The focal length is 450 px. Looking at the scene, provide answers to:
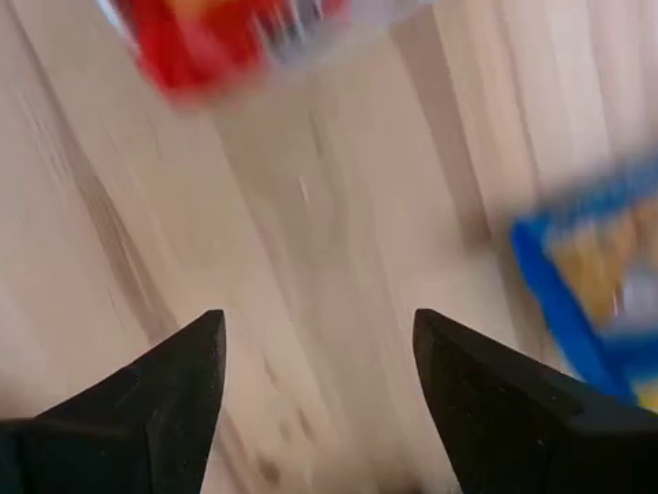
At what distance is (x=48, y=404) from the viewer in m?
0.157

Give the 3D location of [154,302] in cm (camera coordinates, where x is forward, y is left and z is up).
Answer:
(16.1, 6.6, -2.1)

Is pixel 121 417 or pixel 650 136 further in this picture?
pixel 650 136

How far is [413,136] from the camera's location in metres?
0.180

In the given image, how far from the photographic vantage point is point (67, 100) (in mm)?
141

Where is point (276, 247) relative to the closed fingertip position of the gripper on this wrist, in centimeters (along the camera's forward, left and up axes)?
(6.2, 2.0, 1.9)

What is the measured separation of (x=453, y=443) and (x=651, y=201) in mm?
148

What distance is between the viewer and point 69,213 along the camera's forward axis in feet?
0.483

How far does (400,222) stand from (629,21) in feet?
0.422

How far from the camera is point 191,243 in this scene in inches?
6.36

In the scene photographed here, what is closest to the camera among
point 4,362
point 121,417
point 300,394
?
point 121,417

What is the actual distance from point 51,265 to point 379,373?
0.138 meters

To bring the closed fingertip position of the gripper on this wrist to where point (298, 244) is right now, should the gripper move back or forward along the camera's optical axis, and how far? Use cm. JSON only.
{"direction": "forward", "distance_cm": 6.4}

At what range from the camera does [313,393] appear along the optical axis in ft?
0.617

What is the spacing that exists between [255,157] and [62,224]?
0.239 feet

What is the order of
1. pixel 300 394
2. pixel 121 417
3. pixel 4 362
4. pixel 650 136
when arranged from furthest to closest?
pixel 650 136, pixel 300 394, pixel 4 362, pixel 121 417

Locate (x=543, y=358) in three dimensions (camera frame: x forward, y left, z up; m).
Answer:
(0.221, -0.101, -0.053)

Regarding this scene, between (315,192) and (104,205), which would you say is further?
(315,192)

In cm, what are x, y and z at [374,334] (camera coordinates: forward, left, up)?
(19.1, -1.9, -3.7)

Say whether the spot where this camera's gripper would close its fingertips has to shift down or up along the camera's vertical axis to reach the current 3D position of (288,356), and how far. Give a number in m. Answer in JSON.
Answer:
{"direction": "down", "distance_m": 0.025}

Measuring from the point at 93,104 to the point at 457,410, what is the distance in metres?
0.143

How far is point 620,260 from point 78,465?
0.618ft

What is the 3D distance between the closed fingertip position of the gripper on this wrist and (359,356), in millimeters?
87

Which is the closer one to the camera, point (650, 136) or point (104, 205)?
point (104, 205)

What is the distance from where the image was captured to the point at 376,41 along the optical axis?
168 mm

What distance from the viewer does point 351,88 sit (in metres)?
0.169

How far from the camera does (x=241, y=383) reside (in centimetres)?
17.8
